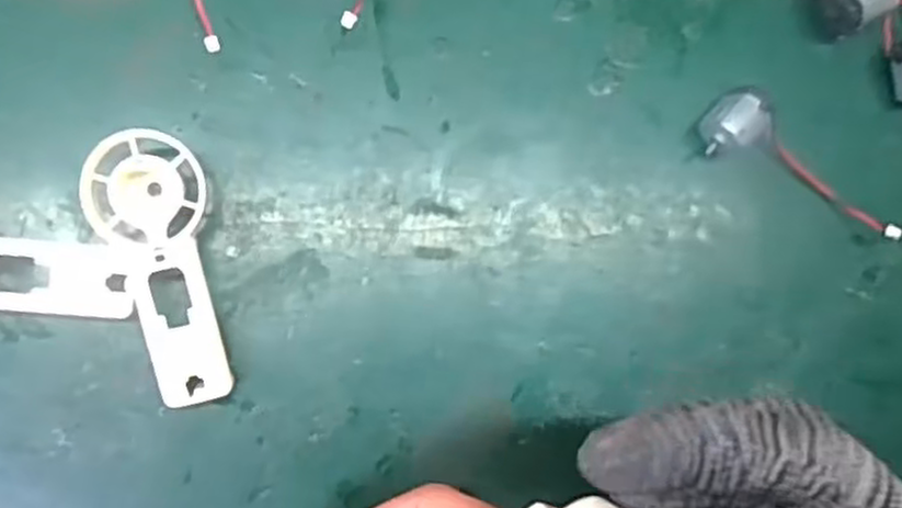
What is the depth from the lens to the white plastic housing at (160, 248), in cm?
29.1
